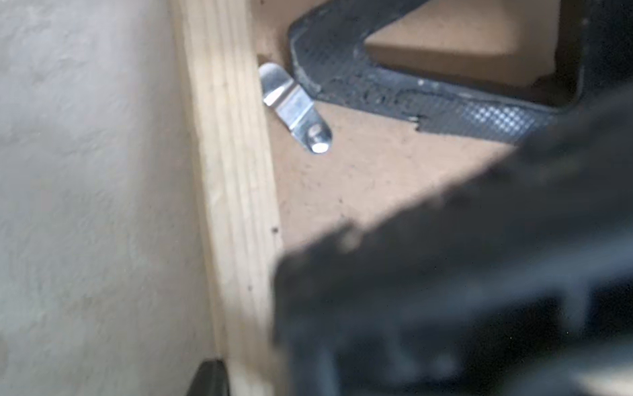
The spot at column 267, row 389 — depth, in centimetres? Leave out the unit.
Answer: 9.6
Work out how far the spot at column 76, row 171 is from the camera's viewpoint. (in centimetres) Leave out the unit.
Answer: 9.5
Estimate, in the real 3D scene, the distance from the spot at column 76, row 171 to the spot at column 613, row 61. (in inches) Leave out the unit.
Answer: 4.7
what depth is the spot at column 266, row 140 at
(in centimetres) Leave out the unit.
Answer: 9.2
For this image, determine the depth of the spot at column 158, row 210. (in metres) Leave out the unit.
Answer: 0.102
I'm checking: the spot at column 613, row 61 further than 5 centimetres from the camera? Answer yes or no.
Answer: yes
